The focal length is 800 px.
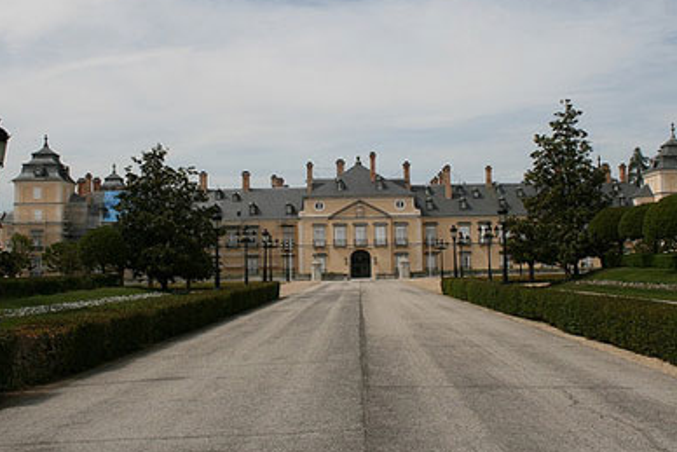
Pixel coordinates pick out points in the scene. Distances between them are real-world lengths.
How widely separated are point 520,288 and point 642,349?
10.4 metres

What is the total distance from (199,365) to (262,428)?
18.9 feet

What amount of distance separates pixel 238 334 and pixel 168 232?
84.8 ft

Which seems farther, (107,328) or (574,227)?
(574,227)

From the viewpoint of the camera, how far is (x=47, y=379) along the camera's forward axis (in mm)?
12358

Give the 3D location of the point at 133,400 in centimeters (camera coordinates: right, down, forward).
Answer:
(-257, 218, 1030)

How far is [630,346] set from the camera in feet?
47.9

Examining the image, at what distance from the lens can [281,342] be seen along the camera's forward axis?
17.4 metres

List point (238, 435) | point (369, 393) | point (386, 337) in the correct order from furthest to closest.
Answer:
point (386, 337), point (369, 393), point (238, 435)

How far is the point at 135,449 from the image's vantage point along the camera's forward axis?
24.6 feet

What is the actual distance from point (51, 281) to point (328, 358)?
30515 mm

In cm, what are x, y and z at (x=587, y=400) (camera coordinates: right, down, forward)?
(297, 208, 961)

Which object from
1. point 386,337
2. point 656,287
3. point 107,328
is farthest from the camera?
point 656,287

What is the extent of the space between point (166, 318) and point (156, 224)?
1019 inches

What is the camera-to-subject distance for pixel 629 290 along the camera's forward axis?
3402cm

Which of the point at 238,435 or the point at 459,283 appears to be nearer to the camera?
the point at 238,435

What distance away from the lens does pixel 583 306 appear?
1749 cm

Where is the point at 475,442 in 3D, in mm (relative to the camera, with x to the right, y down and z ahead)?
(1259, 1981, 7445)

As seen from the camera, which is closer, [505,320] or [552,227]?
[505,320]

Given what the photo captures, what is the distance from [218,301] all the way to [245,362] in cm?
1232

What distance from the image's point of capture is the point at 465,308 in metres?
30.3

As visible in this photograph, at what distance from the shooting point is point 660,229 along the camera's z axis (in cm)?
3669

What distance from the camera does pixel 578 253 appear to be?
39380 millimetres
